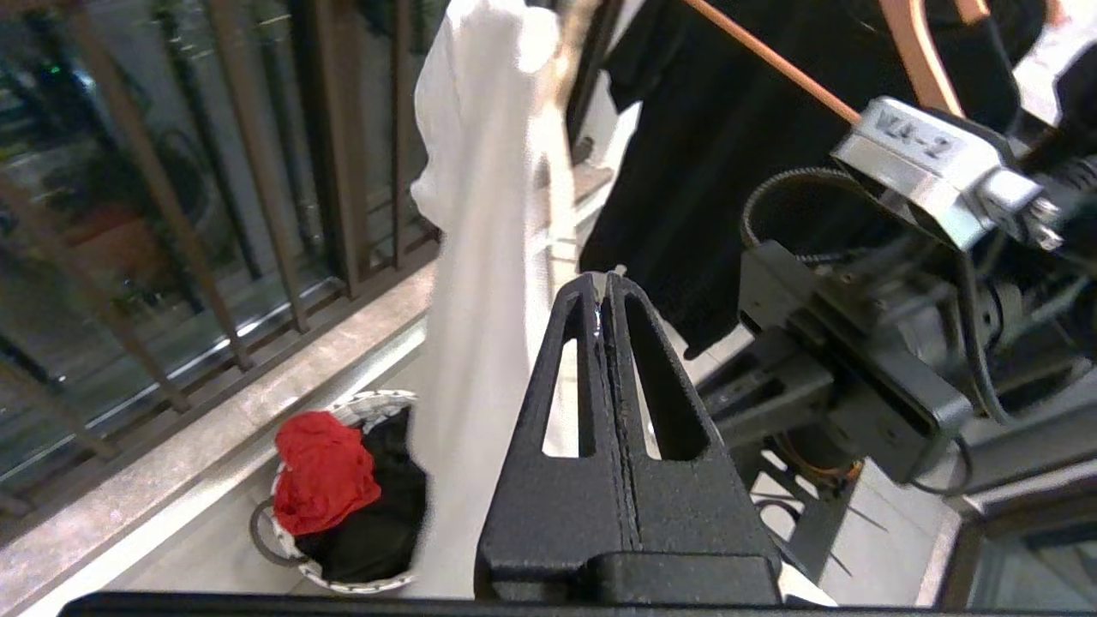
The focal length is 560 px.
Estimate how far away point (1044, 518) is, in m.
1.516
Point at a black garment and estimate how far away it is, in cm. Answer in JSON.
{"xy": [363, 549], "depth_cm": 95.8}
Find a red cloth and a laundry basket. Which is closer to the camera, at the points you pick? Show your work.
Red cloth: pixel (329, 487), depth ≈ 96.9 cm
Laundry basket: pixel (374, 405), depth ≈ 109.4 cm
Depths: 96.9 < 109.4
Answer: red cloth
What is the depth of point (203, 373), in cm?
102.3
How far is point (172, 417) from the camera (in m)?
0.990
